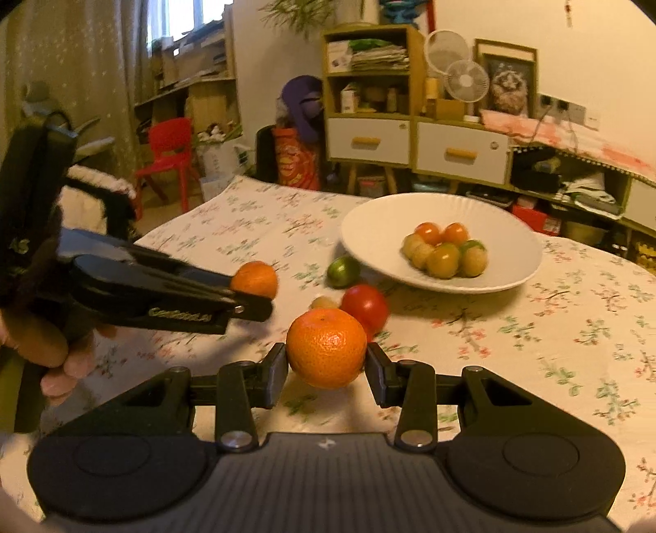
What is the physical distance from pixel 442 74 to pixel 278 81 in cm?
92.6

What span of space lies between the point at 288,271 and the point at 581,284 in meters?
0.328

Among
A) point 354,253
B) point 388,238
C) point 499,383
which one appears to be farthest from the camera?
point 388,238

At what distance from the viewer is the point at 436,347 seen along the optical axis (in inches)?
8.32

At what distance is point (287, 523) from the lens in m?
0.035

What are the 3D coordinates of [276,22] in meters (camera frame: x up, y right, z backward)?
(1.360, -0.260, -1.171)

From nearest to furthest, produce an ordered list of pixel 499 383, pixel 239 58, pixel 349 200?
pixel 499 383 < pixel 349 200 < pixel 239 58

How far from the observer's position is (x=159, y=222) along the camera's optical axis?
1377 millimetres

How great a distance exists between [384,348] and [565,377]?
0.479 ft

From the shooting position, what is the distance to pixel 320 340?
0.415 feet

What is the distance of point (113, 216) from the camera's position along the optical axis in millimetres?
522

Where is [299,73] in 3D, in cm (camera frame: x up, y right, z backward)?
(111.4, -13.9, -137.4)

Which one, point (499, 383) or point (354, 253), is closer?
point (499, 383)

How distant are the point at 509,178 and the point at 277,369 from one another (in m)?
1.175

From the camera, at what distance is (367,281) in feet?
0.952

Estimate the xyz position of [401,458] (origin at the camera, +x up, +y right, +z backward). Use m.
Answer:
(-0.035, 0.015, -0.051)

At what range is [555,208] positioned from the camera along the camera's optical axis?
2.956ft

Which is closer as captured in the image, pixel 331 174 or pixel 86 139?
pixel 331 174

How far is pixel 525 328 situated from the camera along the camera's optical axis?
217 millimetres

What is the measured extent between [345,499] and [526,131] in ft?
4.003

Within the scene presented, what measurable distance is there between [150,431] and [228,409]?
0.021 m

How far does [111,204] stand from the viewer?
52.2cm

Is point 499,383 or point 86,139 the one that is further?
point 86,139
